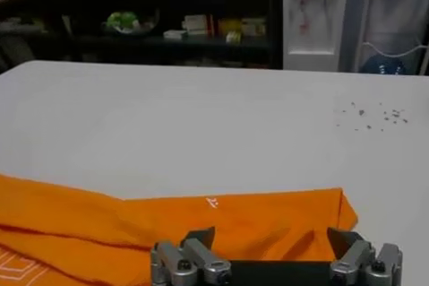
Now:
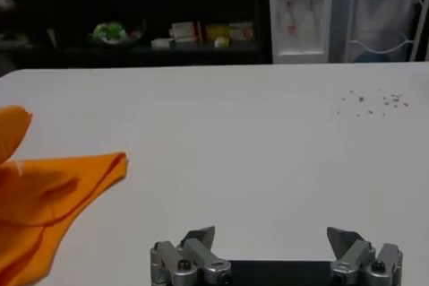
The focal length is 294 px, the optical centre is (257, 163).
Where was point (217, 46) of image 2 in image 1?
[228, 40]
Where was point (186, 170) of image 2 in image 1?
[187, 175]
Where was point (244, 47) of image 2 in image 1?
[255, 43]
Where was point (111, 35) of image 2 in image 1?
[124, 24]
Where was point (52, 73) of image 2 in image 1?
[65, 67]
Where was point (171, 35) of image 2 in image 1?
[184, 27]
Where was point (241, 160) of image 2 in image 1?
[240, 169]
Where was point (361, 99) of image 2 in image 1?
[362, 112]
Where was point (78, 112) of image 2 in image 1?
[88, 109]
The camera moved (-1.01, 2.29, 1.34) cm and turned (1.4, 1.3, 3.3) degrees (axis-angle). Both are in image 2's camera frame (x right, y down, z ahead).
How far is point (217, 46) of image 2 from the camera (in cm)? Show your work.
In image 1: (228, 40)
Lens distortion: small
With the camera's turn undone = (228, 40) rotated by (-1.4, -1.3, -3.3) degrees = (215, 50)
Shift in y = 50 − 46 = 4 px, too small to triangulate
Depth by eye ≈ 171.2 cm
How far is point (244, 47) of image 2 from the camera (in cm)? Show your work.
In image 1: (255, 43)
Lens distortion: small
With the camera's turn undone = (255, 43) rotated by (-1.4, -1.3, -3.3) degrees = (242, 52)
Shift in y = 52 − 47 = 5 px, too small to triangulate
Depth by eye ≈ 169.6 cm
